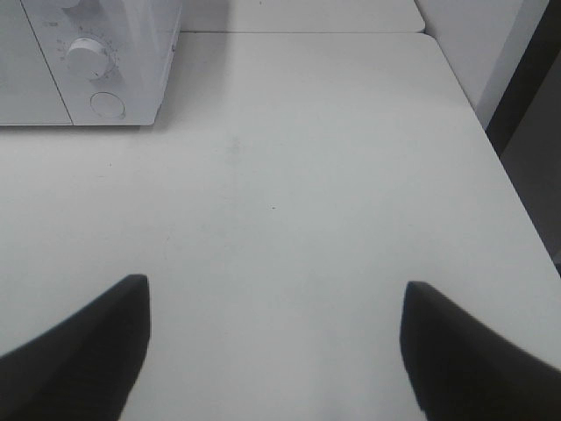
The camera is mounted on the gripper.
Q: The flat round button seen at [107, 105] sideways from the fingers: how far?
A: 18.1 centimetres left
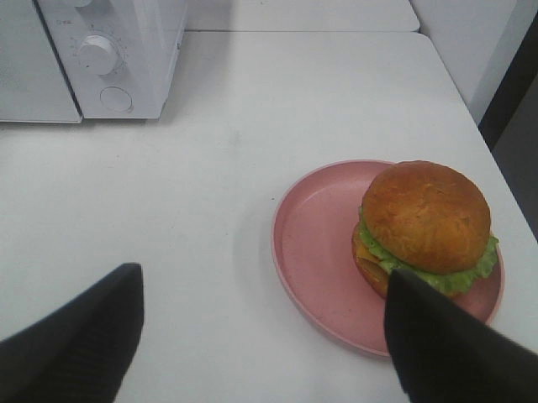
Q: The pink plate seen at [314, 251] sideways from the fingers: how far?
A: 4.9 centimetres right
